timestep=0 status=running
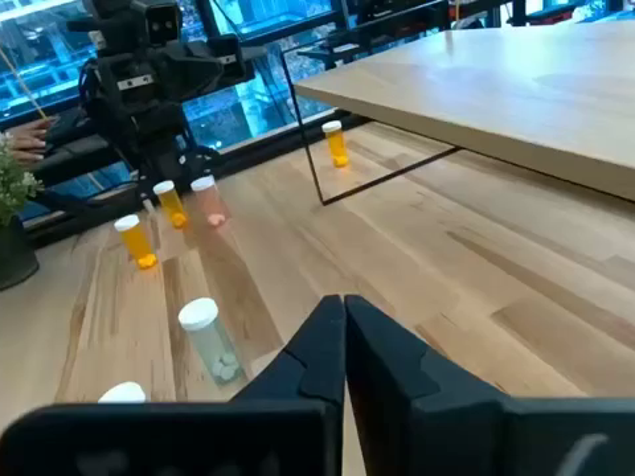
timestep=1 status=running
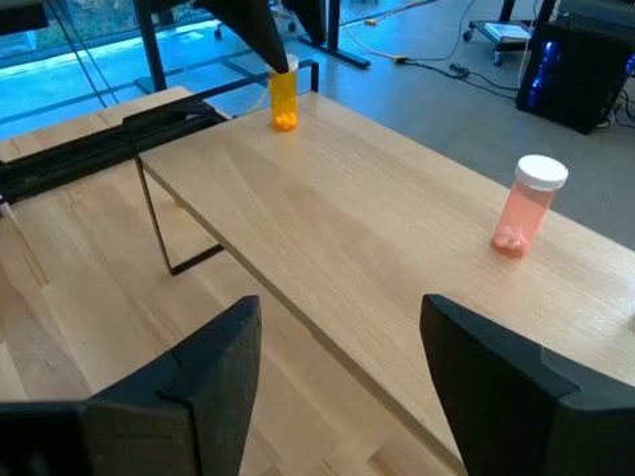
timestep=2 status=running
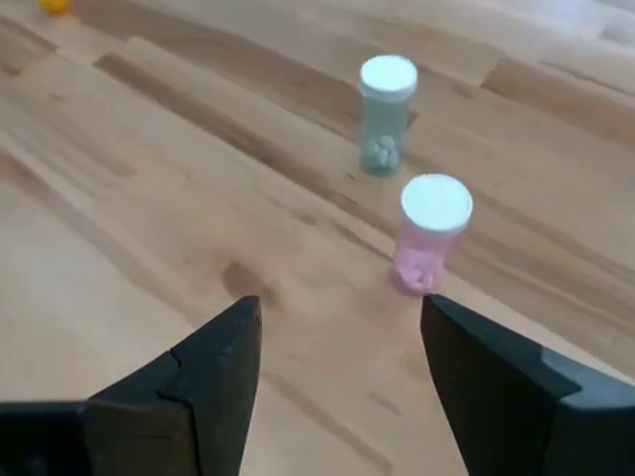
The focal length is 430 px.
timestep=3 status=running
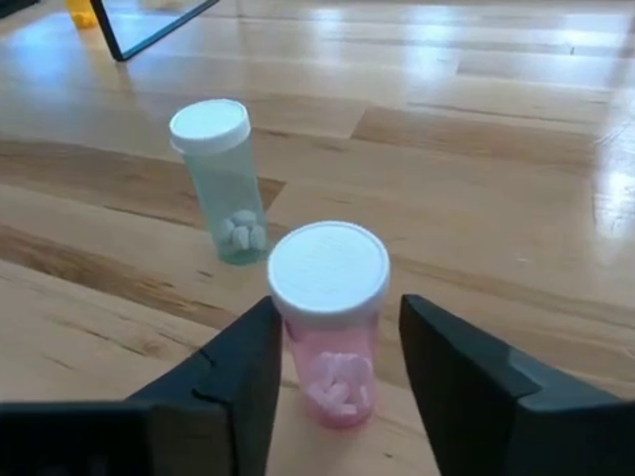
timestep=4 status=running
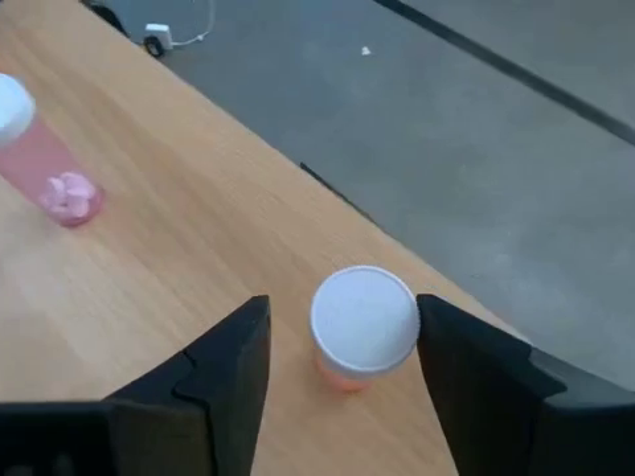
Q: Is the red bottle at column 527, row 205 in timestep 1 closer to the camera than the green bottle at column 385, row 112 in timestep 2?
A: no
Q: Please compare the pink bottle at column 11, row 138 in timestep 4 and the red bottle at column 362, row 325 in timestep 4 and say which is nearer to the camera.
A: red bottle
